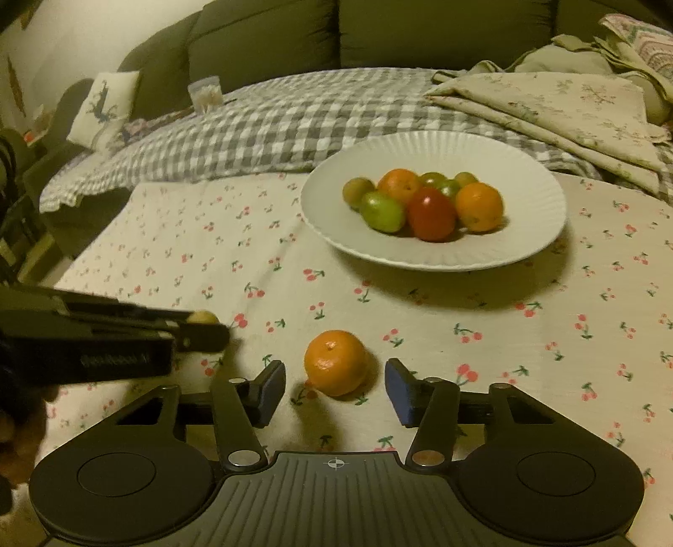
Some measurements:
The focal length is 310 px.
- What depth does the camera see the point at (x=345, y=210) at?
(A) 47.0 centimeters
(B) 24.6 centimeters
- B
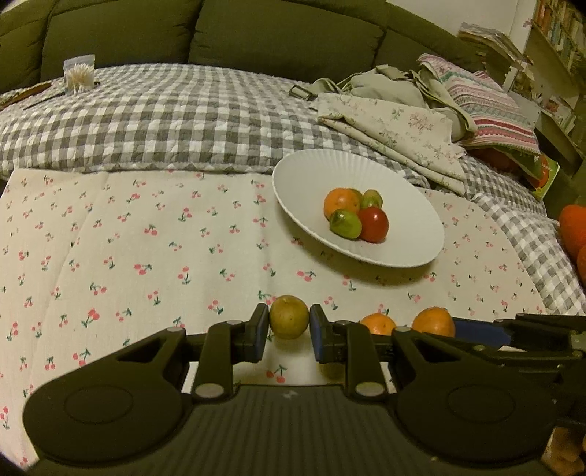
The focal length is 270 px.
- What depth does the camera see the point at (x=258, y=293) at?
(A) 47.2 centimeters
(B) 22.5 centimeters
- B
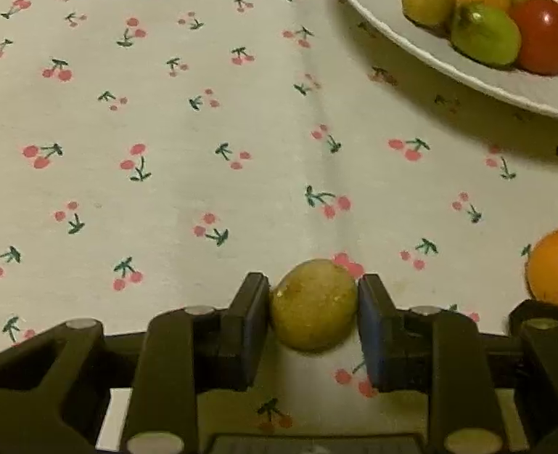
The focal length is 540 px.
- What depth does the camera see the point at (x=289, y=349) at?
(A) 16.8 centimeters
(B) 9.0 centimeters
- A
